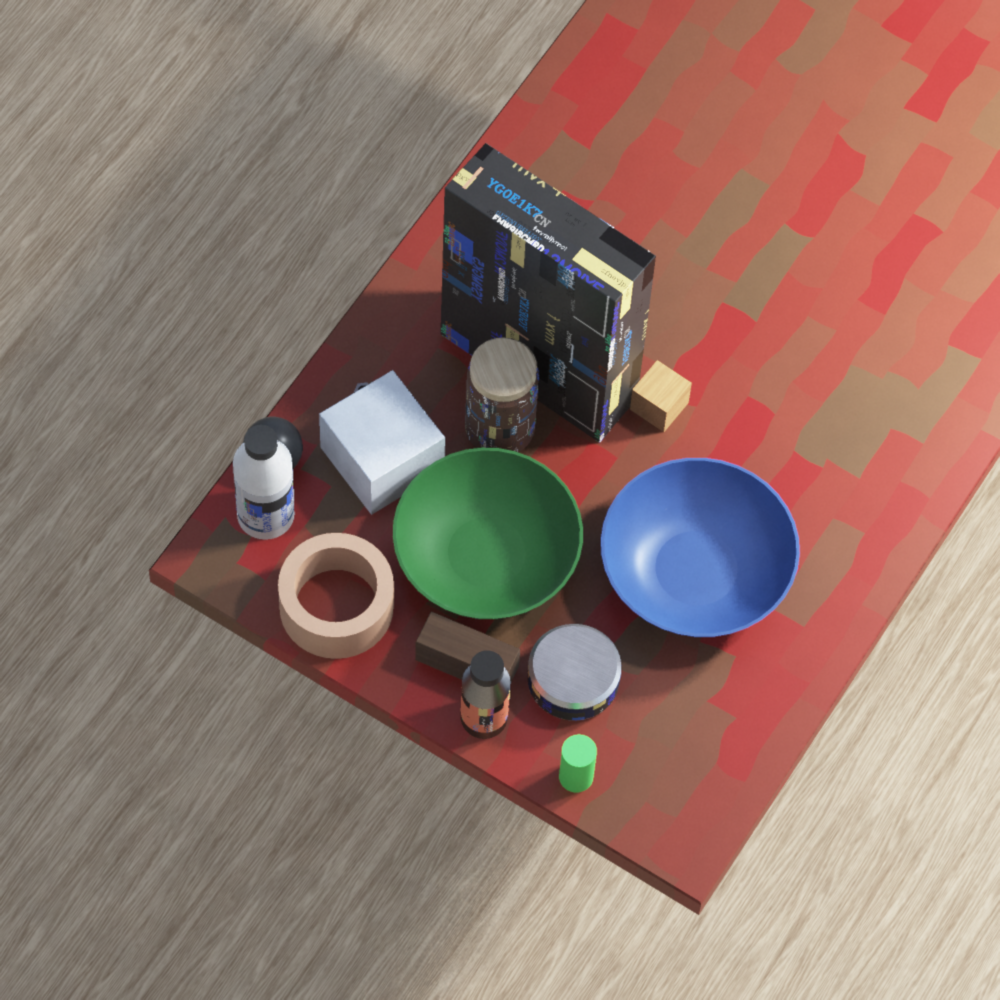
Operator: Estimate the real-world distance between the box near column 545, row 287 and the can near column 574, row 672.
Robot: Around 1.2 feet.
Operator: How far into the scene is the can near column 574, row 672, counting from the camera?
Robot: Around 10.9 feet.
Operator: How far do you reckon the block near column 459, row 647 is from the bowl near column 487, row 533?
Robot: Around 0.5 feet.
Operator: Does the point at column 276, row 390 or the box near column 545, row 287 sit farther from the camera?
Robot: The point at column 276, row 390.
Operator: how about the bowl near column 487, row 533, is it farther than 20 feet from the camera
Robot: No.
